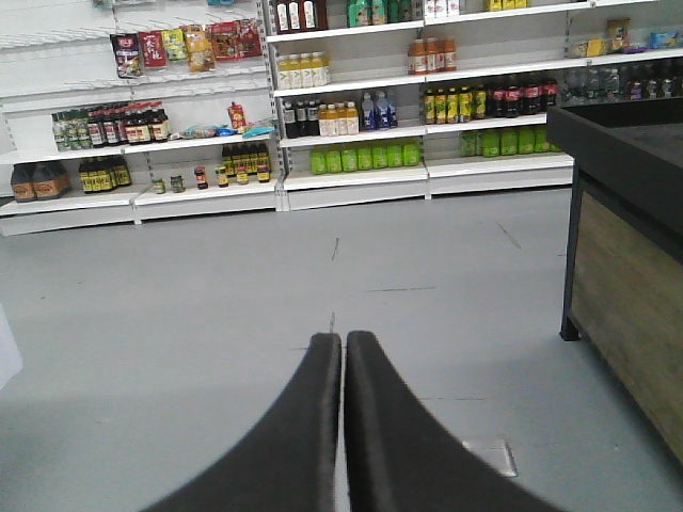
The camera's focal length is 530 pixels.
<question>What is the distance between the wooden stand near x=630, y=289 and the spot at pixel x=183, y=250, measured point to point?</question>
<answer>roughly 2.20m</answer>
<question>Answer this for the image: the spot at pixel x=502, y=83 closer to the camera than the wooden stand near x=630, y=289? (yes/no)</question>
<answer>No.</answer>
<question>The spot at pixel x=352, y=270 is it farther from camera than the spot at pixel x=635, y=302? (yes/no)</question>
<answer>Yes.</answer>
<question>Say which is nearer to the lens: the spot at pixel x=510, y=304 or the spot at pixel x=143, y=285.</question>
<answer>Pretty sure it's the spot at pixel x=510, y=304.</answer>
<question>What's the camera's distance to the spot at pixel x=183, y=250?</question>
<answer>Close to 2.85m.</answer>
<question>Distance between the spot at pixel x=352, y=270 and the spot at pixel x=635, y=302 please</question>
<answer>Best guess: 1.31m.</answer>
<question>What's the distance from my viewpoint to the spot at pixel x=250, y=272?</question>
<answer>It's about 2.49m away.</answer>
